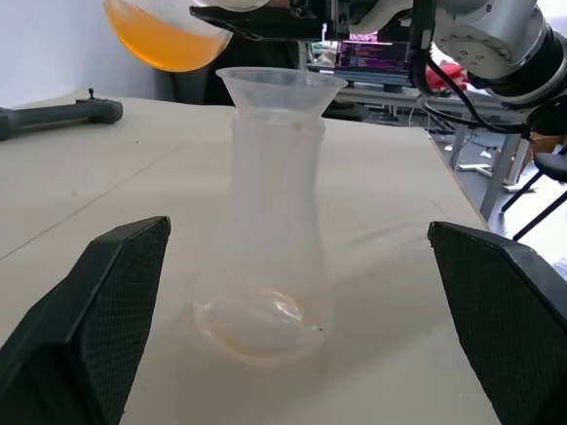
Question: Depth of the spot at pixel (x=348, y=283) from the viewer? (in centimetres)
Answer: 27.7 centimetres

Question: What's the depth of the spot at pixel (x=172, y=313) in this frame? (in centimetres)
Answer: 23.2 centimetres

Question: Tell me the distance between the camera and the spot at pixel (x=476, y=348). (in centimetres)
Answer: 8.0 centimetres

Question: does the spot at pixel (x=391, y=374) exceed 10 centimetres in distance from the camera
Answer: Yes

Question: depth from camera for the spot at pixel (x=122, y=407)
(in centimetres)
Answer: 7.0 centimetres

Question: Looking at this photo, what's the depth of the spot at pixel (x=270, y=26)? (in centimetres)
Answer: 23.3 centimetres

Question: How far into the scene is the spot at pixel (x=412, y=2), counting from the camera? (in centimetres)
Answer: 24.4 centimetres

